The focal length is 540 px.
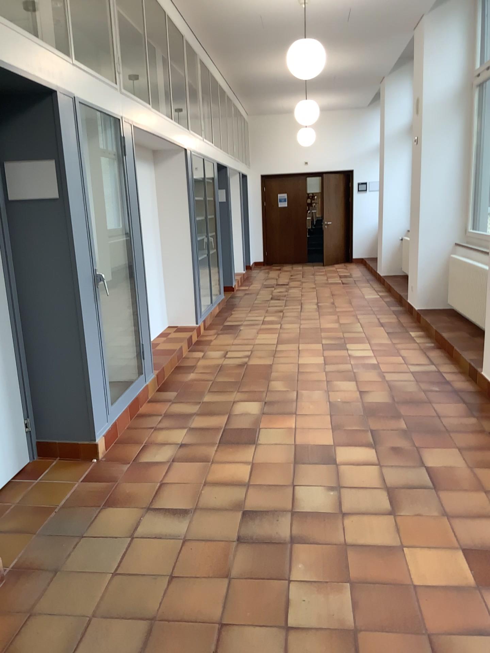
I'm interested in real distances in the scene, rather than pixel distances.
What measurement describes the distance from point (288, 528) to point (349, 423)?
1.31 m

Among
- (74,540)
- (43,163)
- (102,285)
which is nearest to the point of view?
(74,540)

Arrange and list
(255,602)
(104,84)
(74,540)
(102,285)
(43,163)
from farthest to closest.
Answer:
(102,285)
(104,84)
(43,163)
(74,540)
(255,602)

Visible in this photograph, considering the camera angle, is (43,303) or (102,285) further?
(102,285)

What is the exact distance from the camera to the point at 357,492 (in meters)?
2.85

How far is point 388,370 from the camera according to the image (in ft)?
15.7

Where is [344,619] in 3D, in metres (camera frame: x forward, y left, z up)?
(2.01, -0.37, -1.11)

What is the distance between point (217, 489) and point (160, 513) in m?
0.34

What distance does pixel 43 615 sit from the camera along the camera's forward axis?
6.81 ft

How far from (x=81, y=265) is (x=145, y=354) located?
1469 millimetres

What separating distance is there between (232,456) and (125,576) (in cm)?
115

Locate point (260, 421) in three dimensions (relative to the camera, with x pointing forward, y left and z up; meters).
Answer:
(3.85, -0.12, -0.72)

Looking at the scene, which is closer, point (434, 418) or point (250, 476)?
point (250, 476)

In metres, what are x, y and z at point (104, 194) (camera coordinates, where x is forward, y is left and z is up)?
(4.21, 1.08, 0.97)

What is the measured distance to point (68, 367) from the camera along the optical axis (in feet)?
10.9

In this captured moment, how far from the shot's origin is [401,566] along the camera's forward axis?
226 centimetres

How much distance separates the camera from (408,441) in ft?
11.2

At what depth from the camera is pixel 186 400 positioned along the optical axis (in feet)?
14.1

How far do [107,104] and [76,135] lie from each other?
48cm

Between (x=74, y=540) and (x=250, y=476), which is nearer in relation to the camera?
(x=74, y=540)

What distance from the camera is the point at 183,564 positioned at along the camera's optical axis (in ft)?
7.68

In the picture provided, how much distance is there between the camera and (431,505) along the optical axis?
2693mm

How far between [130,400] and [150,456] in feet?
2.76
